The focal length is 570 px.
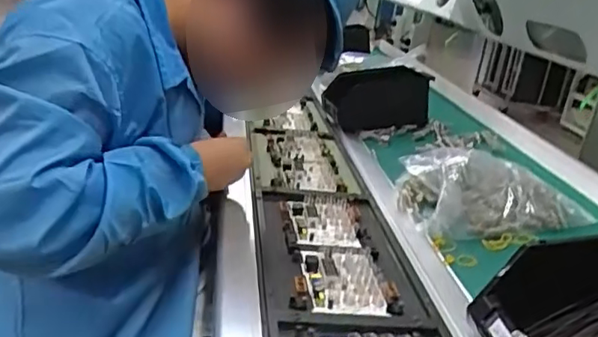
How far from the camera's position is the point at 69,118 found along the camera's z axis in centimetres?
66.8

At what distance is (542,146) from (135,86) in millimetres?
1159

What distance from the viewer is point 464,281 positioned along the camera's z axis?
30.57 inches

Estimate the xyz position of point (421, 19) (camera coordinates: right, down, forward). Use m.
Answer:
(0.502, -0.611, 2.331)

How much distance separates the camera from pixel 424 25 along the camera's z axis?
7.768ft

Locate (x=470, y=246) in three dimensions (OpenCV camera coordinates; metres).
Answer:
(0.243, 0.110, 0.809)

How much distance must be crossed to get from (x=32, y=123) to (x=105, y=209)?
0.427 feet

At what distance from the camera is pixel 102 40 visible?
26.42 inches

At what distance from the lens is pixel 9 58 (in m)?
0.669

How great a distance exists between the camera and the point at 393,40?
8.188 ft

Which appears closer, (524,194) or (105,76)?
(105,76)

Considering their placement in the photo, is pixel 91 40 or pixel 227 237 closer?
pixel 91 40

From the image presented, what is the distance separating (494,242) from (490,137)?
1.540 ft

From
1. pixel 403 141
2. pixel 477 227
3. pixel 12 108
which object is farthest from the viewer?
pixel 403 141

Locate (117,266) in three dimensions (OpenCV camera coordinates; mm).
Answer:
(-246, 132, 776)

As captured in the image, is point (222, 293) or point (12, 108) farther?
point (222, 293)

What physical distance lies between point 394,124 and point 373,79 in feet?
0.429

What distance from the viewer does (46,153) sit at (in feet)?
2.187

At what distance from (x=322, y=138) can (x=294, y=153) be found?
0.419 feet

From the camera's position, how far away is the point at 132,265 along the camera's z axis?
30.90 inches

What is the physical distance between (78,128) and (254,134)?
1.761 feet

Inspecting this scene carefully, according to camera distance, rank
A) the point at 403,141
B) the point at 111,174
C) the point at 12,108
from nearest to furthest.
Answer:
the point at 12,108 → the point at 111,174 → the point at 403,141

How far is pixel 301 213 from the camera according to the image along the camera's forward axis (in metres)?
0.856
